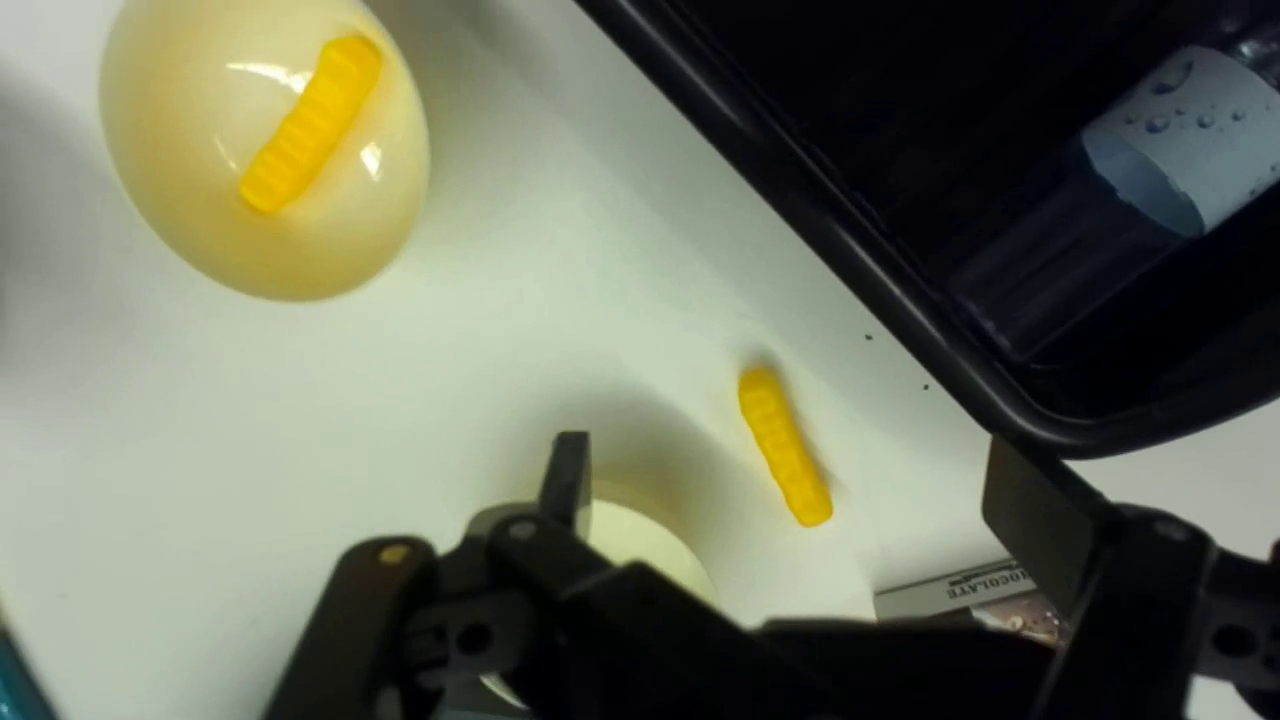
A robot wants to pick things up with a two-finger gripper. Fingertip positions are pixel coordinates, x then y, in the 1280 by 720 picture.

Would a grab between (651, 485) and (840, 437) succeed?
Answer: No

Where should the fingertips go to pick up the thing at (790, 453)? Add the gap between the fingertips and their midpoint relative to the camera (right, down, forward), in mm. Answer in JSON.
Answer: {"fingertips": [[733, 465], [836, 426]], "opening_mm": 34, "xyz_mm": [44, 27, 229]}

